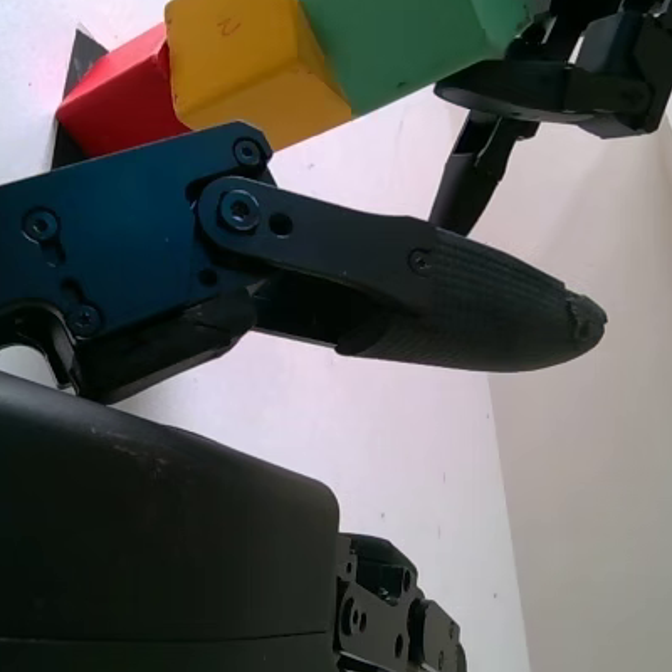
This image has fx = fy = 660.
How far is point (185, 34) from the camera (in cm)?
20.9
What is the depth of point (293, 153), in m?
0.433
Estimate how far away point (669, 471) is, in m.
0.552
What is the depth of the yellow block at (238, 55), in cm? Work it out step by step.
Actual size ~ 4.7 cm
Opposite edges: (171, 76), (311, 33)
Size in pixels = sqrt((311 - 171)**2 + (76 - 33)**2) = 146 px
Depth = focal length * actual size / size in pixels = 660 * 4.7 / 146 = 21.2 cm
